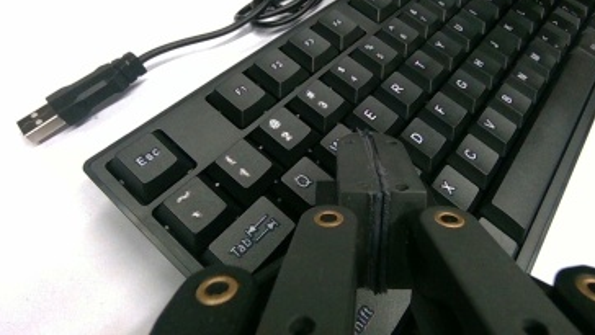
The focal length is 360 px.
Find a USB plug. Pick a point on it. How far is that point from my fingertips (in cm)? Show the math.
Where the fingertips would meet: pixel (365, 162), depth ≈ 11.4 cm
USB plug: pixel (79, 100), depth ≈ 12.9 cm
Ahead = object depth - fingertip depth = 12.9 - 11.4 = 1.5 cm
Right of the fingertips ≈ -10.3 cm
Down from the fingertips ≈ -2.2 cm
Total distance = sqrt(ahead^2 + right^2 + down^2) = sqrt(1.5^2 + (-10.3)^2 + (-2.2)^2) = 10.6 cm
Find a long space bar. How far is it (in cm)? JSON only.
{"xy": [512, 208], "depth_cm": 12.3}
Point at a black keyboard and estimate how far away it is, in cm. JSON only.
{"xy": [456, 59], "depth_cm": 16.2}
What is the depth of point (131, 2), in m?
0.175
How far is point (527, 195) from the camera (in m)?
0.127
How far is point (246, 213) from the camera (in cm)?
10.4
